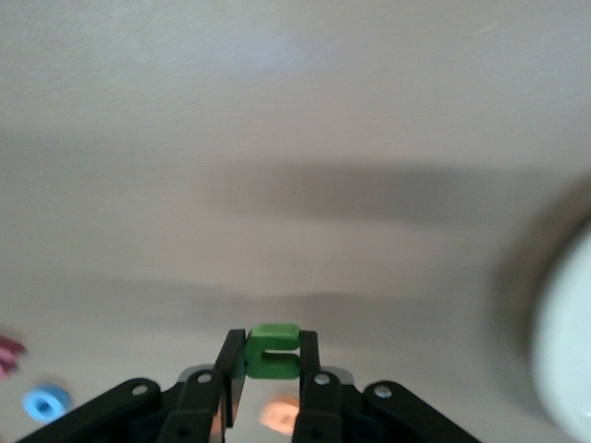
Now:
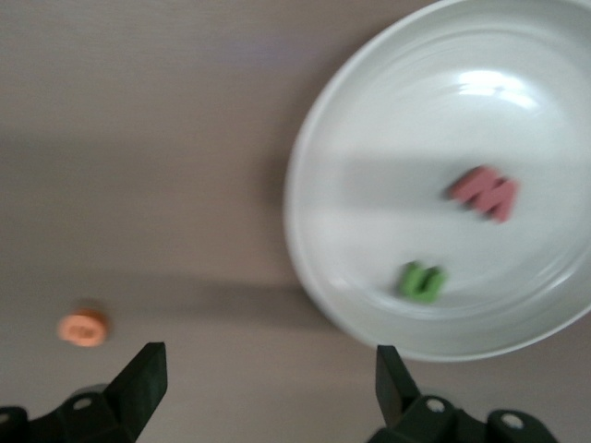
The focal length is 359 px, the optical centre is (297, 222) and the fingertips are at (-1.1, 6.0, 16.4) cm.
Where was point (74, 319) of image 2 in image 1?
[275, 406]
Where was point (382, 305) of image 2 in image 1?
out of view
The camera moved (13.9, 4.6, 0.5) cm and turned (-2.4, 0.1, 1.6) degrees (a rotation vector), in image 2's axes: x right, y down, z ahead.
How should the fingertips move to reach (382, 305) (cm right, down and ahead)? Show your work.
In image 1: out of view, so can't triangulate
Estimated depth ≈ 22.3 cm
Right of the camera = (x - centre x) × depth / focal length = (382 - 297) × 22.3 / 359 = 5.3 cm
Down from the camera = (y - centre y) × depth / focal length = (305 - 222) × 22.3 / 359 = 5.2 cm
Offset = (right, down, depth) - fingertips = (5.3, 5.2, 22.3) - (-1.1, 6.0, 16.4) = (6.4, -0.8, 5.9) cm
Between the fingers? no
